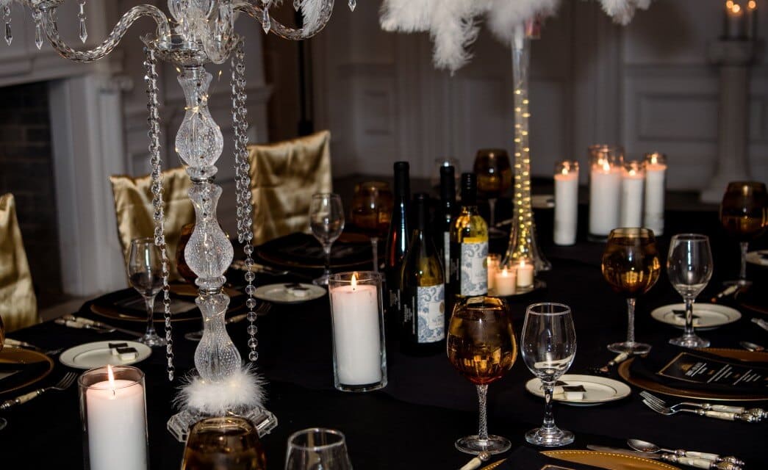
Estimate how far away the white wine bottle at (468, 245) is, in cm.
173.3
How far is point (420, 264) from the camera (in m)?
1.570
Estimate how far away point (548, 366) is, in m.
1.193
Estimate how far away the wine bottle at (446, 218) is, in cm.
181.6
